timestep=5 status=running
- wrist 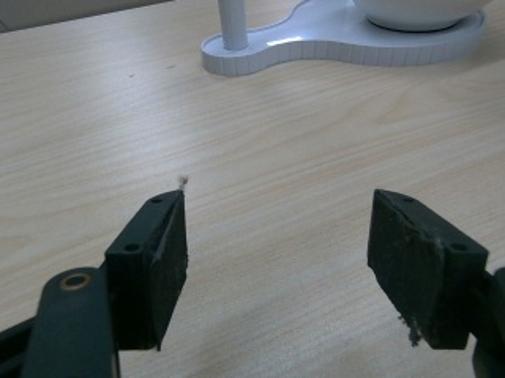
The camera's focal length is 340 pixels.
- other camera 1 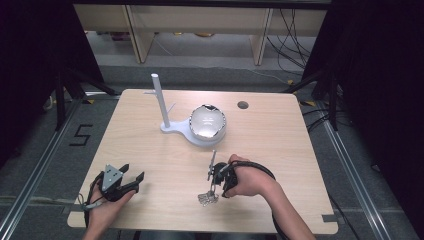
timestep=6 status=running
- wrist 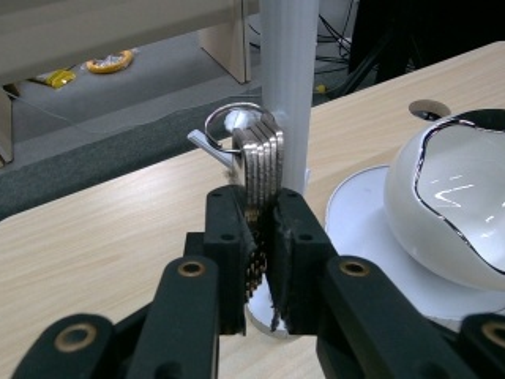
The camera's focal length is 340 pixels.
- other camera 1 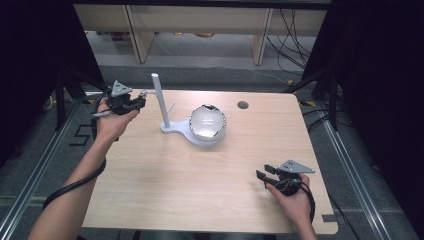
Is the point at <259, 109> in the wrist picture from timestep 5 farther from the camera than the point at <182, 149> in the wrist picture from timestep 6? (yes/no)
no
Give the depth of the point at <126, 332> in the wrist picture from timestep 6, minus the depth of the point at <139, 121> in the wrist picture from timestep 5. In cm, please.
-16.7 cm
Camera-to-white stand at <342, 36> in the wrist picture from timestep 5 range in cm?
approx. 27.7 cm
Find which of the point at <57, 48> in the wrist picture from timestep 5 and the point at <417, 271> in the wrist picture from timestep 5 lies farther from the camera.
the point at <57, 48> in the wrist picture from timestep 5
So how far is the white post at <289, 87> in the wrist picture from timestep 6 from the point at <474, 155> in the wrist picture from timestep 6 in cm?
approx. 24.2 cm
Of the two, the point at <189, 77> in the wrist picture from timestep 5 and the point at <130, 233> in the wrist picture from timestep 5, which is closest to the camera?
the point at <130, 233> in the wrist picture from timestep 5
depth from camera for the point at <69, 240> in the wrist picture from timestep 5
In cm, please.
approx. 15.7 cm
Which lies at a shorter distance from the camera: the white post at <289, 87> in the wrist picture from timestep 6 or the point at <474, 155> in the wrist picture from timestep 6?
the white post at <289, 87> in the wrist picture from timestep 6
